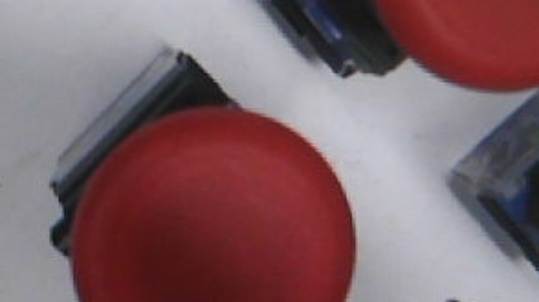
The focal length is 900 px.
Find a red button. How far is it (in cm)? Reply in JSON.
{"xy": [213, 227], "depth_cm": 11.5}
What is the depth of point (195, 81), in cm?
15.9
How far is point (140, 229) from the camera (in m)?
0.114
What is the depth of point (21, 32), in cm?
18.1
